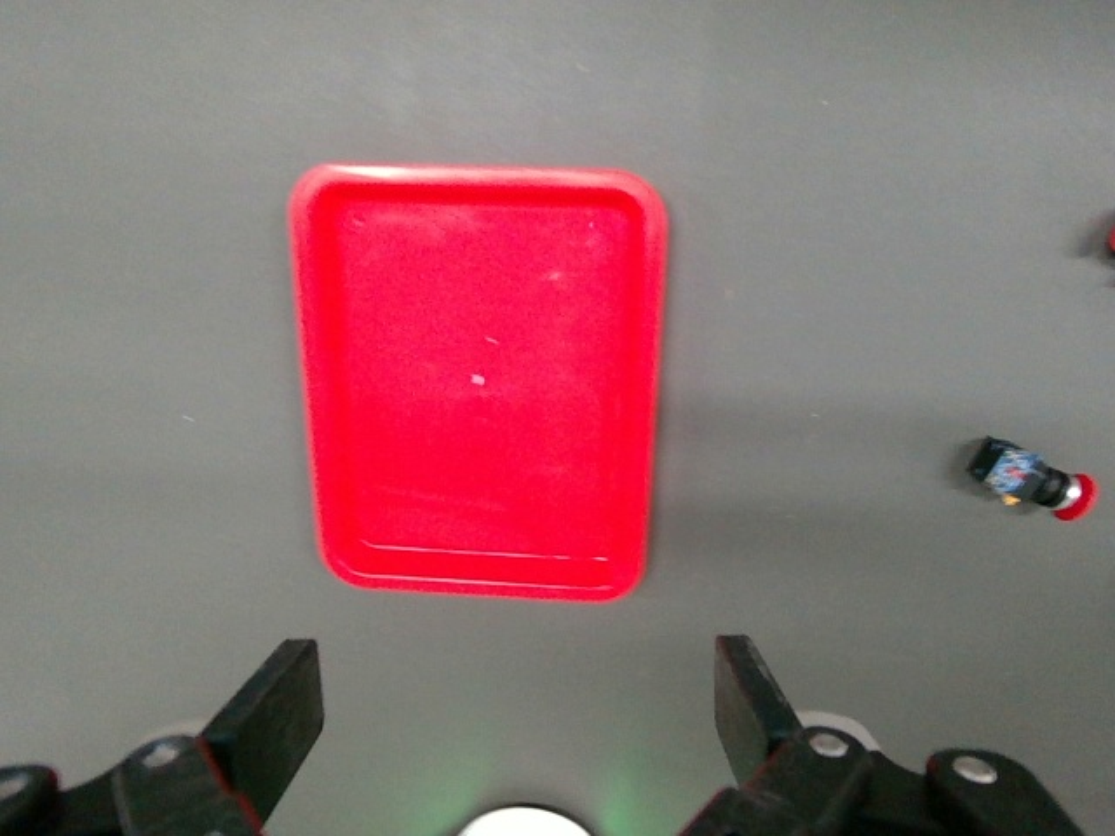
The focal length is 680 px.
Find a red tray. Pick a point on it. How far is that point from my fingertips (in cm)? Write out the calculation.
Where the fingertips would meet: pixel (520, 680), depth ≈ 16.4 cm
Red tray: pixel (481, 303), depth ≈ 51.2 cm
Ahead = object depth - fingertip depth = 51.2 - 16.4 = 34.8 cm
Right of the fingertips ≈ -5.1 cm
Down from the fingertips ≈ -15.4 cm
Straight-line distance = sqrt(ahead^2 + right^2 + down^2) = sqrt(34.8^2 + (-5.1)^2 + (-15.4)^2) = 38.4 cm
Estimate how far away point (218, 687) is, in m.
0.636
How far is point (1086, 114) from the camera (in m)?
0.448
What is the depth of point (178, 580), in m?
0.605
